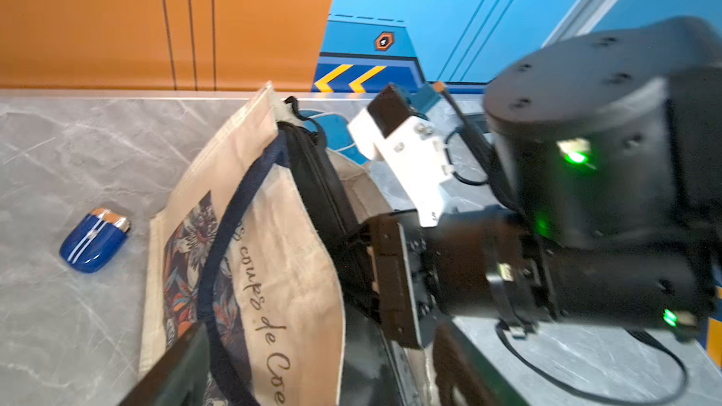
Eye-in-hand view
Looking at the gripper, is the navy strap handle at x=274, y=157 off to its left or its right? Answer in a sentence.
Compared with the jaws, the navy strap handle at x=274, y=157 is off to the left.
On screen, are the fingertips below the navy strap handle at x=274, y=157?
Yes.
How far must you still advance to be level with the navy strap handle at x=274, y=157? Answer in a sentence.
For the fingertips to be even with the navy strap handle at x=274, y=157, the arm must advance 0.143 metres.
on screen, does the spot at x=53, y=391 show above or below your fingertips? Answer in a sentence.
In the 2D image, the spot at x=53, y=391 is below the fingertips.
